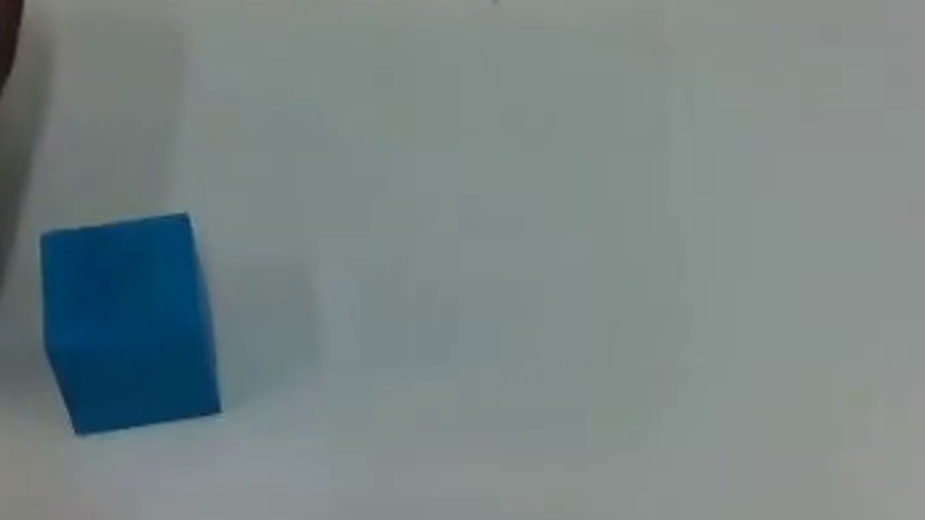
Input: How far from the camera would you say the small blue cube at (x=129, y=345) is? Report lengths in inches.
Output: 20.0 in.
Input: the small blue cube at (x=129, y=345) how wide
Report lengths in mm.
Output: 52 mm.
